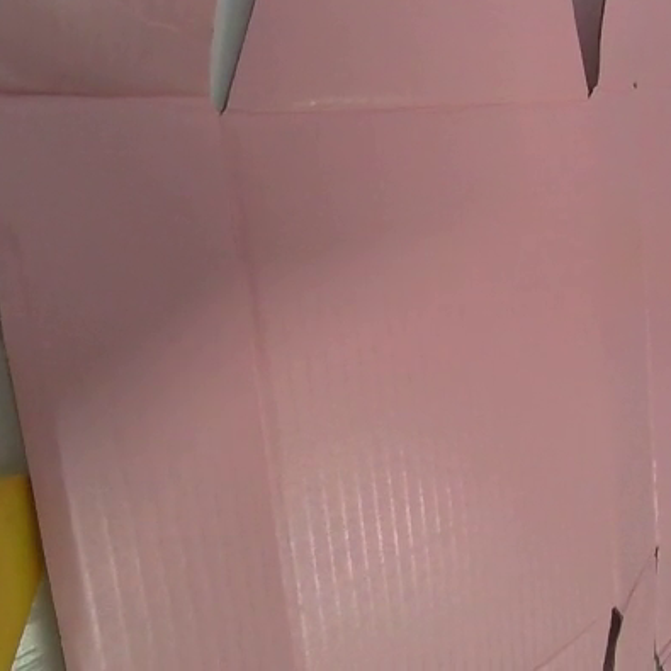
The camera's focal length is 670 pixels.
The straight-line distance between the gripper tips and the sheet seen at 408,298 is 49 millimeters.
